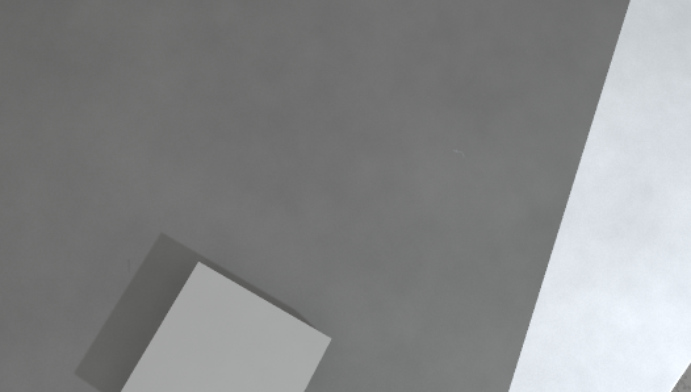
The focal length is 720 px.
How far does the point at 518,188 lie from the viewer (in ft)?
1.22

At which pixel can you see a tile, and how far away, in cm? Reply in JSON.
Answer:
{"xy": [221, 353], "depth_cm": 31.2}

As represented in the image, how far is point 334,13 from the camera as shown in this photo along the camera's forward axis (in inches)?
14.44

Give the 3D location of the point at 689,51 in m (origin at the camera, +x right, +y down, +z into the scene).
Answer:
(0.191, -0.081, 0.411)

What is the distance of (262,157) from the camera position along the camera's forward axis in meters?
0.34

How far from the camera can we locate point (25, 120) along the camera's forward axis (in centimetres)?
32.2

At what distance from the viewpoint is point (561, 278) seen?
36.7 centimetres

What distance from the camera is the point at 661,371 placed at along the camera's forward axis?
369 mm

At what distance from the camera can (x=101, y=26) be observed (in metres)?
0.34

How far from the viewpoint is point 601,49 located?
398 mm

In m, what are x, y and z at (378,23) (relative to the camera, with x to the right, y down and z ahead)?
(0.017, -0.090, 0.371)
